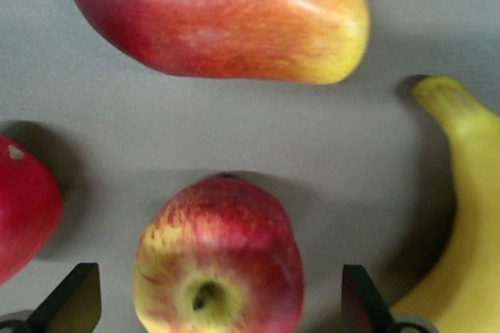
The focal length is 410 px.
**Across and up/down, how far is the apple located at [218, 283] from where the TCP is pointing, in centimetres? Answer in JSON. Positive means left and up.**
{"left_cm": 0.0, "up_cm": 0.6}

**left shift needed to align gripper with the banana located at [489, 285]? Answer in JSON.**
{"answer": false}

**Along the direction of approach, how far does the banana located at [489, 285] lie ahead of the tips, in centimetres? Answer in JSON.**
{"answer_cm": 0.6}

